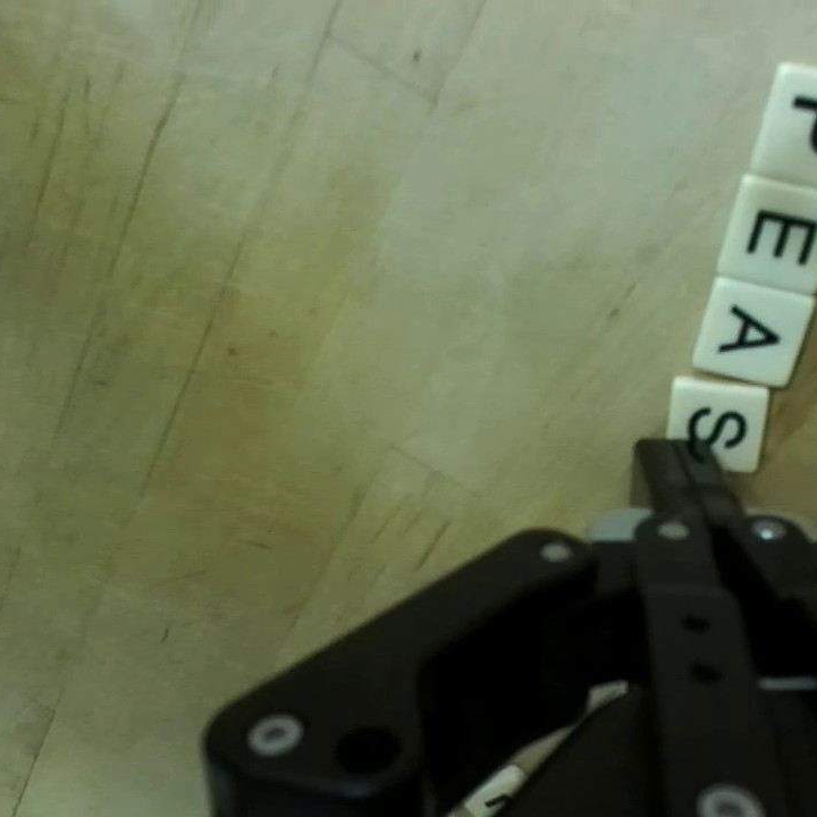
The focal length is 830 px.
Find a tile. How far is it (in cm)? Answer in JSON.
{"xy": [786, 217], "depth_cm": 15.0}
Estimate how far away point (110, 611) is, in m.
0.217
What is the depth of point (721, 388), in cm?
16.6
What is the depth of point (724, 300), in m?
0.158
